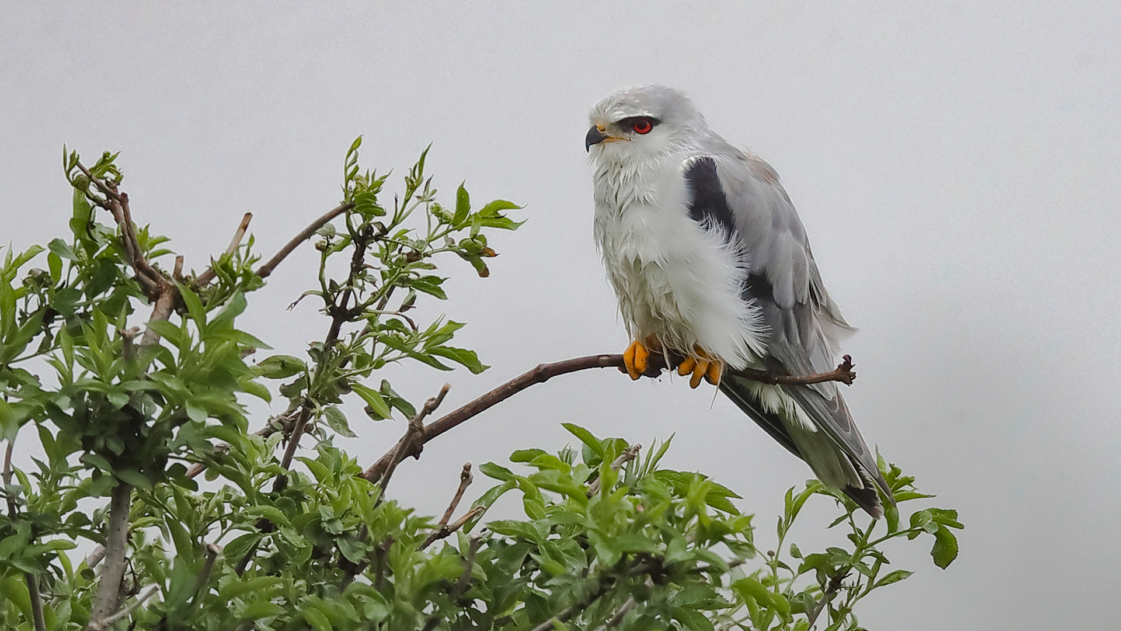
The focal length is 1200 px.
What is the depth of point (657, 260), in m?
0.770
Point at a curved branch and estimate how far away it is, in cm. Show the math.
Pixel: (565, 368)
Endpoints: (366, 470), (851, 358)
Size in pixels = sqrt((851 - 366)^2 + (470 - 358)^2) = 498 px
Actual size ≈ 25.1 cm
Distance from the camera = focal length * actual size / size in pixels = 1200 * 25.1 / 498 = 60.5 cm
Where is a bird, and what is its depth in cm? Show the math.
Pixel: (722, 277)
Endpoints: (608, 96), (873, 516)
Size in pixels = sqrt((873 - 608)^2 + (516 - 96)^2) = 497 px
Actual size ≈ 32.8 cm
Distance from the camera = focal length * actual size / size in pixels = 1200 * 32.8 / 497 = 79.2 cm
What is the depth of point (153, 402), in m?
0.488
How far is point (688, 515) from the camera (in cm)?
49.3
